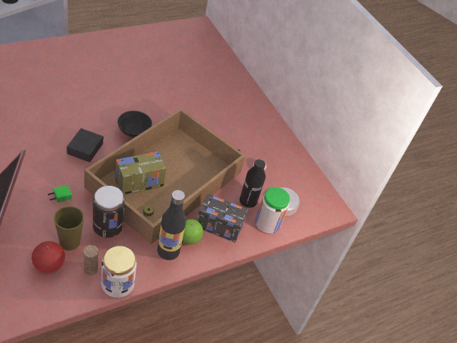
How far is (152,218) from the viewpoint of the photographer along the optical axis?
1.609m

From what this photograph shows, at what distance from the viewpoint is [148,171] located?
1.610 m

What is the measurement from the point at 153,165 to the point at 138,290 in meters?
0.352

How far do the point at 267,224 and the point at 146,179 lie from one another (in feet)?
1.167

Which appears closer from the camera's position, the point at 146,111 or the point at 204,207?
the point at 204,207

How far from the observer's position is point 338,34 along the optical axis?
1.618 metres

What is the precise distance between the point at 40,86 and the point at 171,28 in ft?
1.855

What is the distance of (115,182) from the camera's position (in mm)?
1668

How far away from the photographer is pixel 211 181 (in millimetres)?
1639

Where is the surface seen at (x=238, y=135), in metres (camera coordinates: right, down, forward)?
(0.031, -0.115, 1.886)

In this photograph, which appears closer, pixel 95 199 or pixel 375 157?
pixel 95 199

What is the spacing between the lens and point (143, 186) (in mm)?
1648

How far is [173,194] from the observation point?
1383mm

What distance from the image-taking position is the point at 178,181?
171.2 centimetres

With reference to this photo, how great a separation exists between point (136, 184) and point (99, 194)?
0.559ft

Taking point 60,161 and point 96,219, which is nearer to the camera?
point 96,219

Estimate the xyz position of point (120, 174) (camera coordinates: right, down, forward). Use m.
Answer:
(-0.293, 0.007, 1.605)
